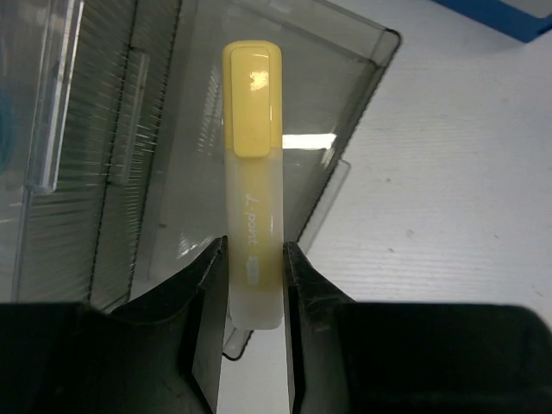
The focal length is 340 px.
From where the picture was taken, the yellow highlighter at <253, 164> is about 0.139m away.
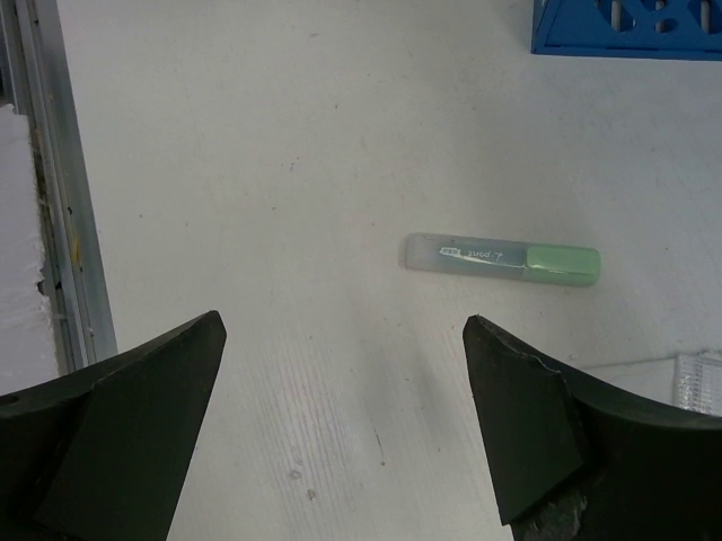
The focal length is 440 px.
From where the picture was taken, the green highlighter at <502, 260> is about 0.273m away.
